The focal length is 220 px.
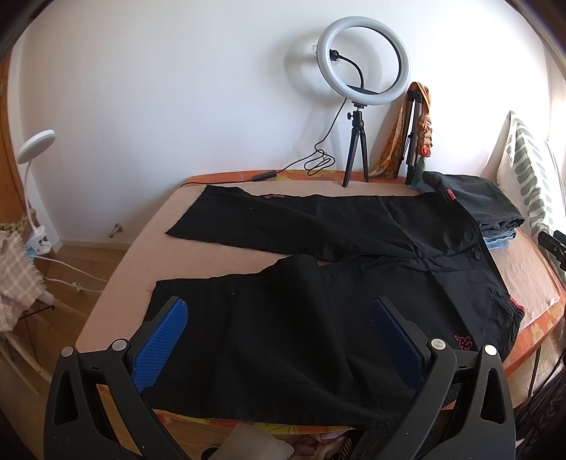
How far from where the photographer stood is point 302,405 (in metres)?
0.16

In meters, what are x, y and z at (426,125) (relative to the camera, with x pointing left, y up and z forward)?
(-0.410, 0.305, 0.445)

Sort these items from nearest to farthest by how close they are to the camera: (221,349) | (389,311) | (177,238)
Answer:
1. (389,311)
2. (221,349)
3. (177,238)

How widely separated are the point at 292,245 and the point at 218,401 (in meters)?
0.26

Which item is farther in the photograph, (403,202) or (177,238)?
(403,202)

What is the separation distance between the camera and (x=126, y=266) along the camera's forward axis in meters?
0.33

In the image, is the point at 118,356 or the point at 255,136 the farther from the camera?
the point at 255,136

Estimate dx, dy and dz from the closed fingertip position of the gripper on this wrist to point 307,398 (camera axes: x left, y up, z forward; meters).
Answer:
(-0.028, -0.123, 0.035)

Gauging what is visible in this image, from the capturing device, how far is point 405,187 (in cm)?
56.5

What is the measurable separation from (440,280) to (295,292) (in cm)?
24.7

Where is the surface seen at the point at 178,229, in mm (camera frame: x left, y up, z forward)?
(203, 11, 409)

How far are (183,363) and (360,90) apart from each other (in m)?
0.63

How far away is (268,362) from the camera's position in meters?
0.20

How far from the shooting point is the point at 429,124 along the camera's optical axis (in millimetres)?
440

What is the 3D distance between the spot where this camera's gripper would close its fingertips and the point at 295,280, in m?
0.14

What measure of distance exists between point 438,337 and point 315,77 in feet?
2.10

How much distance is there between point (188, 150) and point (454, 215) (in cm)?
74.9

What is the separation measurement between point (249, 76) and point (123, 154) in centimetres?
50.5

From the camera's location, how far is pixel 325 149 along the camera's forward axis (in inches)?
24.02

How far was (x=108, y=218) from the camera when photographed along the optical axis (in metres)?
0.74

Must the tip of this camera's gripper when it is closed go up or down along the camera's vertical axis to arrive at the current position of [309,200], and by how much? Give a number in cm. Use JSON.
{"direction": "up", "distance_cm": 11.2}

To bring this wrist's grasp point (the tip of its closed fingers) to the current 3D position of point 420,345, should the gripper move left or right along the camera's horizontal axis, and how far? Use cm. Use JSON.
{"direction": "right", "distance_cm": 5.3}

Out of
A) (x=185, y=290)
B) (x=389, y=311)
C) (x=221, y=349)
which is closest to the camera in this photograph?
(x=389, y=311)

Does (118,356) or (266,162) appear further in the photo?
(266,162)

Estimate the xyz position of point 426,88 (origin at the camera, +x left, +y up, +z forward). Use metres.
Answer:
(-0.419, 0.415, 0.406)

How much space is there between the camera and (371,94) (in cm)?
42.9

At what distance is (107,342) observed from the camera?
19.9 centimetres
